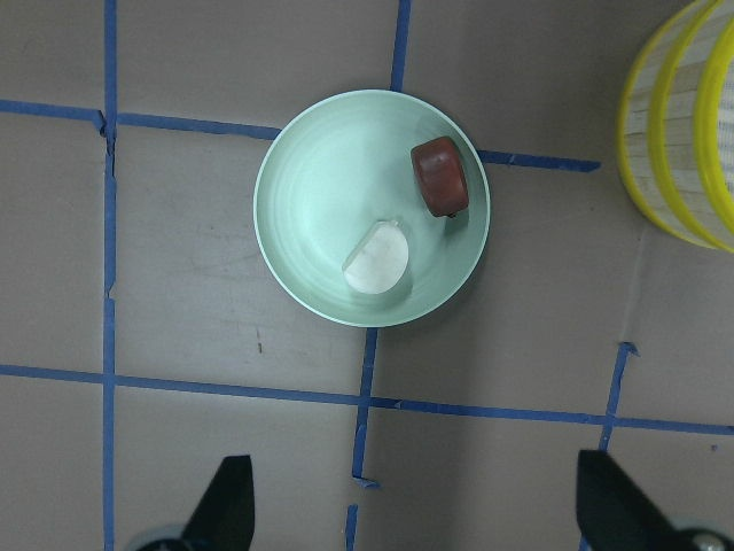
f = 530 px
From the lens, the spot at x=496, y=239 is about 18.8 in away.
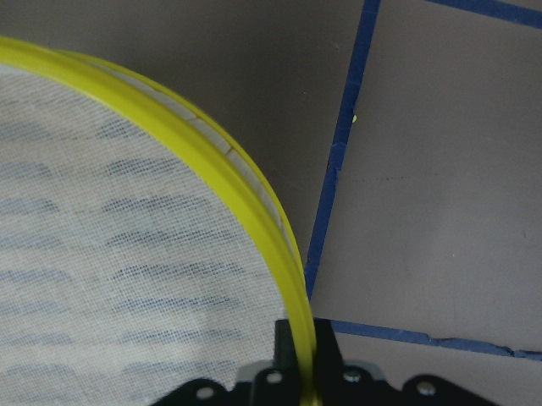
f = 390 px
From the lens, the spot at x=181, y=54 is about 9.8 in away.
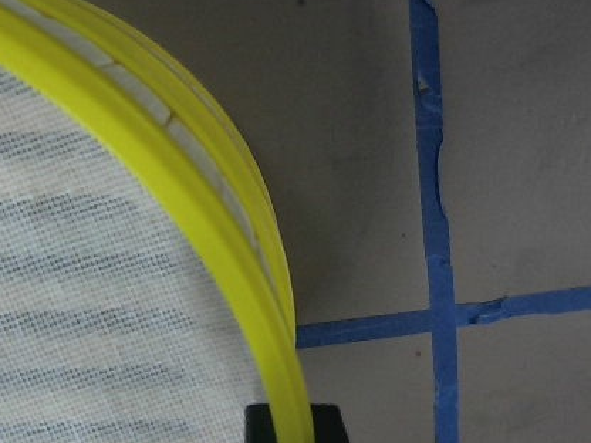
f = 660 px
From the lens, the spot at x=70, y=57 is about 4.4 in away.
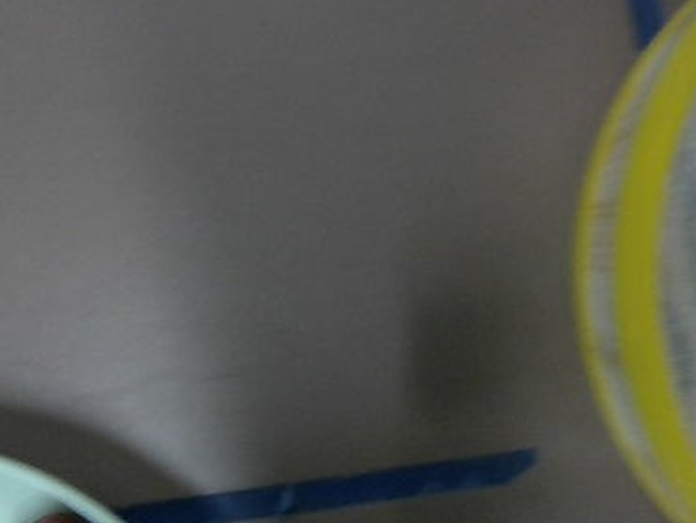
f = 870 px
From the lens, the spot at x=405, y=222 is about 10.9 in away.
